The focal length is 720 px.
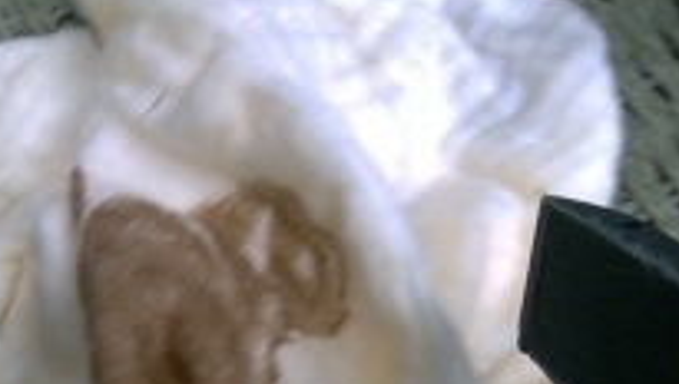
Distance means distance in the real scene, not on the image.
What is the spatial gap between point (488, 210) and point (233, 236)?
0.143 ft

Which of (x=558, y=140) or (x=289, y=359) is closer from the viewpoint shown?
(x=289, y=359)

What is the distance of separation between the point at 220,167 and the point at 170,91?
1.6cm

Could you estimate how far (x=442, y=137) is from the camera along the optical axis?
0.446 feet

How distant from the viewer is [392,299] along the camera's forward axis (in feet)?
0.342

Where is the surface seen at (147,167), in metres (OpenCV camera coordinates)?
(-0.032, -0.004, 0.115)

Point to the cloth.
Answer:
[356,107]

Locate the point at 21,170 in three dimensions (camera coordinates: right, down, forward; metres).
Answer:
(-0.059, -0.004, 0.125)

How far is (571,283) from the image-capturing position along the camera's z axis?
0.095m

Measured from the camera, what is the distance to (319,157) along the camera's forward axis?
0.358 ft

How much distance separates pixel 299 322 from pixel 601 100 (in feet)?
0.220

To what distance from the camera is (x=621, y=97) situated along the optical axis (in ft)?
0.544

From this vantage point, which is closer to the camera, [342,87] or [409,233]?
[409,233]

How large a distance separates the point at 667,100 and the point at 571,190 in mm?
52

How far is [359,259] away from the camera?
0.106 m

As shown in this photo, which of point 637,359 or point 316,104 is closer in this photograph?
point 637,359

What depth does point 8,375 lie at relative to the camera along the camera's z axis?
10.8 centimetres

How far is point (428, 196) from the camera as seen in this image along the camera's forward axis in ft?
0.425
